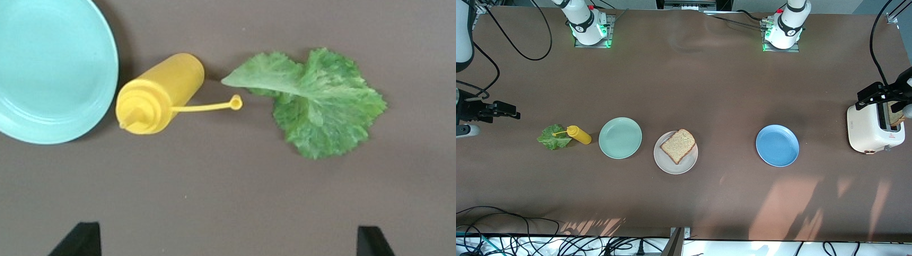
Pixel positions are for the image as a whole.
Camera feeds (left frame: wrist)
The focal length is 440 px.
Robot self-check: advance 60 cm in gripper direction; still short of the ruffled green lettuce leaf at pixel [315, 104]?
a: Yes
b: No
-> b
Give the horizontal offset in the image from the fingertips to the ruffled green lettuce leaf at pixel [315, 104].
a: 7 cm left
b: 7 cm right
-> b
